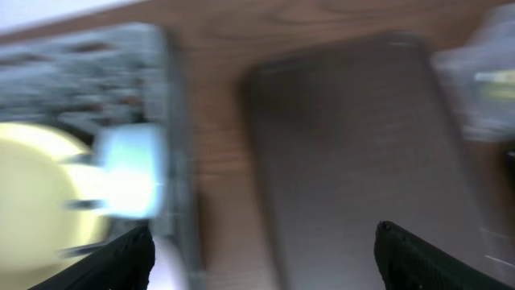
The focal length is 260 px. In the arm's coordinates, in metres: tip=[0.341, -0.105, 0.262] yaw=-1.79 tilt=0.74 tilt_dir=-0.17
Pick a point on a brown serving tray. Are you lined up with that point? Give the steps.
Brown serving tray: at (361, 153)
Going straight down, the gripper lands at: (266, 225)
Error right in the image ≈ 0.134 m
Error up in the image ≈ 0.097 m
Image right, in the arm's axes = (cos(yaw), sin(yaw)) = (cos(-1.79), sin(-1.79)) = (-0.217, -0.976)
Image up, in the arm's axes = (-sin(yaw), cos(yaw)) = (0.976, -0.217)
Move = error right × image right + error up × image up = 0.134 × (-0.217, -0.976) + 0.097 × (0.976, -0.217) = (0.066, -0.152) m
Goal = tip + move = (0.341, -0.105) + (0.066, -0.152) = (0.407, -0.257) m
Distance to move = √(0.066² + (-0.152)²) = 0.166 m
Lined up (within 0.02 m)? 0.166 ≥ 0.02, so no
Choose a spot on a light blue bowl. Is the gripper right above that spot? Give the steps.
Light blue bowl: at (129, 169)
Going straight down, the gripper lands at: (266, 225)
Error right in the image ≈ -0.140 m
Error up in the image ≈ 0.056 m
Image right, in the arm's axes = (cos(yaw), sin(yaw)) = (cos(-1.79), sin(-1.79)) = (-0.217, -0.976)
Image up, in the arm's axes = (-sin(yaw), cos(yaw)) = (0.976, -0.217)
Move = error right × image right + error up × image up = -0.140 × (-0.217, -0.976) + 0.056 × (0.976, -0.217) = (0.085, 0.124) m
Goal = tip + move = (0.341, -0.105) + (0.085, 0.124) = (0.426, 0.019) m
Distance to move = √(0.085² + 0.124²) = 0.150 m
Lined up (within 0.02 m)? 0.150 ≥ 0.02, so no
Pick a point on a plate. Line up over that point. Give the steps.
Plate: at (33, 194)
Going straight down, the gripper lands at: (266, 225)
Error right in the image ≈ -0.279 m
Error up in the image ≈ 0.034 m
Image right, in the arm's axes = (cos(yaw), sin(yaw)) = (cos(-1.79), sin(-1.79)) = (-0.217, -0.976)
Image up, in the arm's axes = (-sin(yaw), cos(yaw)) = (0.976, -0.217)
Move = error right × image right + error up × image up = -0.279 × (-0.217, -0.976) + 0.034 × (0.976, -0.217) = (0.094, 0.265) m
Goal = tip + move = (0.341, -0.105) + (0.094, 0.265) = (0.435, 0.160) m
Distance to move = √(0.094² + 0.265²) = 0.281 m
Lined up before the move (within 0.02 m)? 0.281 ≥ 0.02, so no
